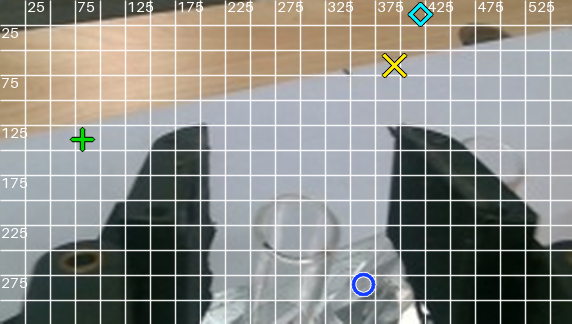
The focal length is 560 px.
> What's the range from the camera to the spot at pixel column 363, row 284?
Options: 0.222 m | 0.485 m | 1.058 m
0.222 m
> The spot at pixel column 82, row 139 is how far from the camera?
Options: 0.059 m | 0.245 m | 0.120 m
0.245 m
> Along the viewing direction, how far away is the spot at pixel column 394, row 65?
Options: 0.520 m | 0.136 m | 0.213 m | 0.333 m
0.333 m
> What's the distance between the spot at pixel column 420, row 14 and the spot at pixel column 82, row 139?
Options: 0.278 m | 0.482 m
0.278 m
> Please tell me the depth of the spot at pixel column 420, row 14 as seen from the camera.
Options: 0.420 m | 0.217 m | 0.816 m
0.420 m
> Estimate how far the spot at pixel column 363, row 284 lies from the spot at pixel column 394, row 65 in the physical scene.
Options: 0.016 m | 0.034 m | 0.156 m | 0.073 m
0.156 m
